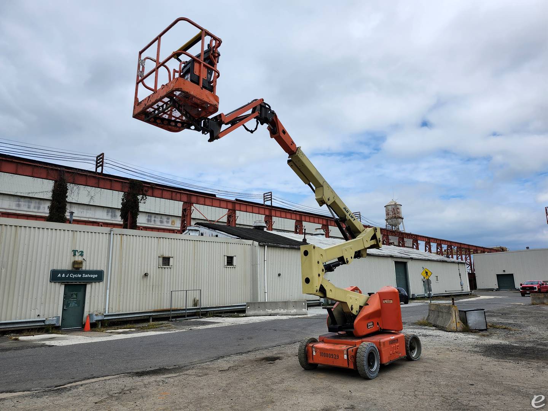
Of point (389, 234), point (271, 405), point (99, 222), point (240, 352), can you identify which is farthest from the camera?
point (389, 234)

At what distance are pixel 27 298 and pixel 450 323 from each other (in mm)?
16180

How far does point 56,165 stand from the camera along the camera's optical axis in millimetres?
25562

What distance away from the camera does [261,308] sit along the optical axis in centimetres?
1961

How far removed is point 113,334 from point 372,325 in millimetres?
10165

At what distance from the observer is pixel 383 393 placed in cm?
586

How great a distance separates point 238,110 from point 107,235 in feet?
37.8

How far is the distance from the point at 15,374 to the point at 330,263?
6.89 meters

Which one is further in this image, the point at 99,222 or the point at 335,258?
the point at 99,222

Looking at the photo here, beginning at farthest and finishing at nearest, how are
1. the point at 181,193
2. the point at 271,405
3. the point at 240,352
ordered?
1. the point at 181,193
2. the point at 240,352
3. the point at 271,405

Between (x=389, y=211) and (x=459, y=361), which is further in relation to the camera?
(x=389, y=211)

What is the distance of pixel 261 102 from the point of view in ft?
28.5

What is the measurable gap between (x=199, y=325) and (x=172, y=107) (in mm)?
10677

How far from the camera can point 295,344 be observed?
10.5m

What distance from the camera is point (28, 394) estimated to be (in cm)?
610

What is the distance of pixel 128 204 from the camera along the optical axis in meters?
26.1

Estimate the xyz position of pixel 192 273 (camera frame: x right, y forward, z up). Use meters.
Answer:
(-4.40, 19.61, -3.66)

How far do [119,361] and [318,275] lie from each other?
5.29m

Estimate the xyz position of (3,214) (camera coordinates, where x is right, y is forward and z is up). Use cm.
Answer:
(-2406, 3222, -80)

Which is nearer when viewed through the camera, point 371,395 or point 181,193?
point 371,395

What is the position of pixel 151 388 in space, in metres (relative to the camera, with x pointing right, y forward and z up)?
(-2.13, 6.28, -3.18)

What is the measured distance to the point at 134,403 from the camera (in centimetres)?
550

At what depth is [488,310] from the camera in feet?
68.8
